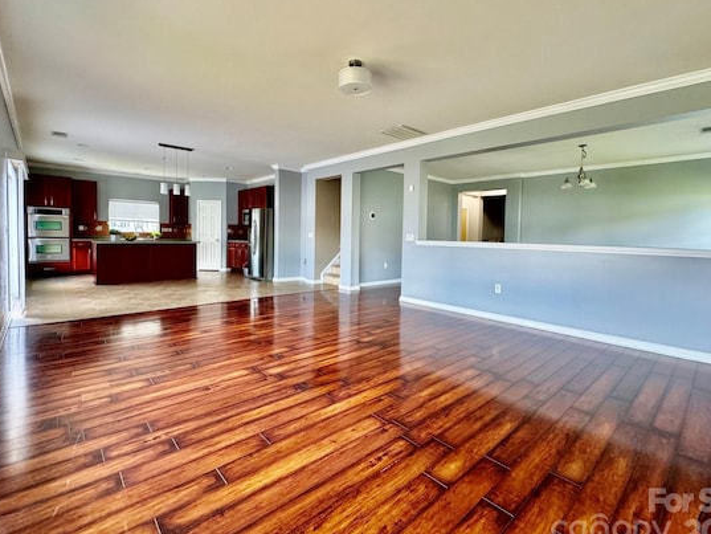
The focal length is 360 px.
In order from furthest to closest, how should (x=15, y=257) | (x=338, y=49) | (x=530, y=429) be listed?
(x=15, y=257)
(x=338, y=49)
(x=530, y=429)

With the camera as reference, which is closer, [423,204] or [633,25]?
[633,25]

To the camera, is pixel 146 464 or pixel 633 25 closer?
pixel 146 464

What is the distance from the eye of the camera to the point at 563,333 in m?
4.04

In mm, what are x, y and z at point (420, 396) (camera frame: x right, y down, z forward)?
(440, 867, 2462)

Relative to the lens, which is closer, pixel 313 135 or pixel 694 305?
pixel 694 305

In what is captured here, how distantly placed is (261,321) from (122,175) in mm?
7327

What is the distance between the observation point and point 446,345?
11.8 ft

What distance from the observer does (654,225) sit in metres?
6.13

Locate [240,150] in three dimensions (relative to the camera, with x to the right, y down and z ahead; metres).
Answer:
(-2.04, -2.09, 6.29)

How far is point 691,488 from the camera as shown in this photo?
1.62m

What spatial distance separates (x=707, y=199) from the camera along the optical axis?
5.60m

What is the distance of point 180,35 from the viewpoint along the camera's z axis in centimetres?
257

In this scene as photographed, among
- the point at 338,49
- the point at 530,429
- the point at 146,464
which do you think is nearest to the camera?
the point at 146,464

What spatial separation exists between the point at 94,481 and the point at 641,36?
413cm

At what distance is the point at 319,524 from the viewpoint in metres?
1.39

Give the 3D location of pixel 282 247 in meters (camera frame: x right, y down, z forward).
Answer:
(-1.60, -0.46, 7.89)

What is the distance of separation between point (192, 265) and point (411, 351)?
630 cm

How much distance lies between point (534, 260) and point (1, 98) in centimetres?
584

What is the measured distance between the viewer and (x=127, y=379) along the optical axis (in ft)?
8.85

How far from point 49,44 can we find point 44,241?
703 centimetres

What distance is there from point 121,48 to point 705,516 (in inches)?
175

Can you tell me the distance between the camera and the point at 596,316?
12.5 ft
